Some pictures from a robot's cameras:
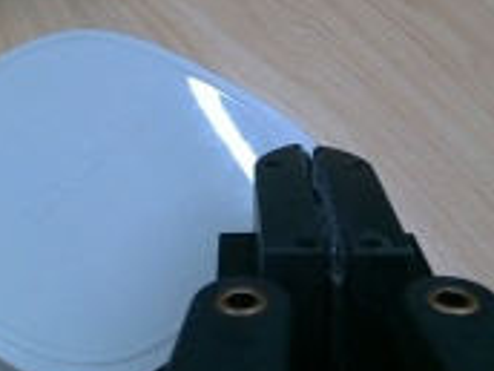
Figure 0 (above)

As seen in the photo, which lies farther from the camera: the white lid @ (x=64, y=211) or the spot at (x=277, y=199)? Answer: The white lid @ (x=64, y=211).
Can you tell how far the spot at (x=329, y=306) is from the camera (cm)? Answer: 8.2 centimetres.
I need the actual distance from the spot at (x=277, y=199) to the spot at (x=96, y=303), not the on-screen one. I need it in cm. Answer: 3.3 centimetres.
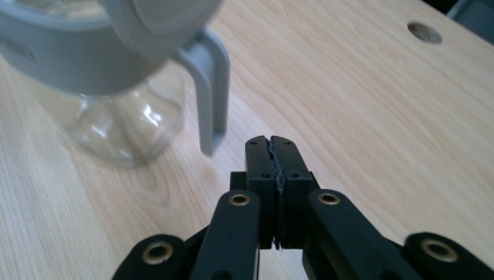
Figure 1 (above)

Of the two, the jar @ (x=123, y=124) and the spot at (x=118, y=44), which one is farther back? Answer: The jar @ (x=123, y=124).
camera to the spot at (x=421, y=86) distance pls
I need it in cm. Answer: 28.1 centimetres.
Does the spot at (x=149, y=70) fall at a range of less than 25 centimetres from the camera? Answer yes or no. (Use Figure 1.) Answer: Yes.
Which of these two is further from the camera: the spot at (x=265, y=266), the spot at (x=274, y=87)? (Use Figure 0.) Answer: The spot at (x=274, y=87).
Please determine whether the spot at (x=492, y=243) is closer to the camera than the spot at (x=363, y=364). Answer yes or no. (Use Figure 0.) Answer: No.
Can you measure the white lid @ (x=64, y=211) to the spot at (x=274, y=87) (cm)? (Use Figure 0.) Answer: 20.7 centimetres.
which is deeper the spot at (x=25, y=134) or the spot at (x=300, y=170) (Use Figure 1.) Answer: The spot at (x=25, y=134).
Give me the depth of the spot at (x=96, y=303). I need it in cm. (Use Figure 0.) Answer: 10.0 centimetres.
